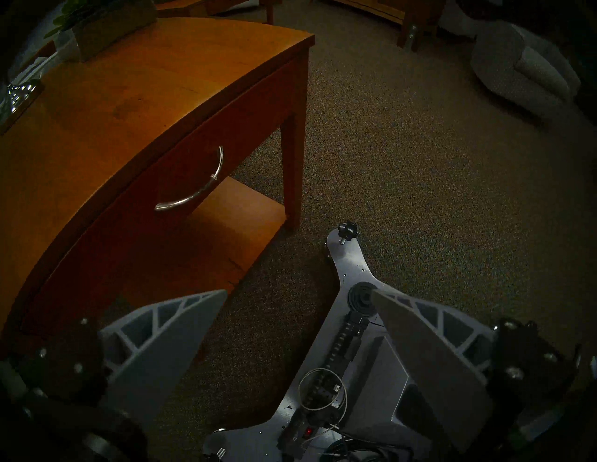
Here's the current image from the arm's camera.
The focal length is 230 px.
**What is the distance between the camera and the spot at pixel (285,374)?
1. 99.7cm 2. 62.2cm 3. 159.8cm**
2. 62.2cm

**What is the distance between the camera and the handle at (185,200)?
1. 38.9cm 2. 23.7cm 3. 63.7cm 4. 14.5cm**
2. 23.7cm

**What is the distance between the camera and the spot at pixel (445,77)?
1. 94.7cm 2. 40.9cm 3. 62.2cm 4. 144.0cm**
4. 144.0cm

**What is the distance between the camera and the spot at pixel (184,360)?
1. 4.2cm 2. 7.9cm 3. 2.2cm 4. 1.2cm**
2. 7.9cm

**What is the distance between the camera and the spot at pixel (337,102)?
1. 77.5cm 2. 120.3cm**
2. 120.3cm

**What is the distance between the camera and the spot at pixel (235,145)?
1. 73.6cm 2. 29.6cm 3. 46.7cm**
2. 29.6cm

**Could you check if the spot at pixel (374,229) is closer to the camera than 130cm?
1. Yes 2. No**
1. Yes

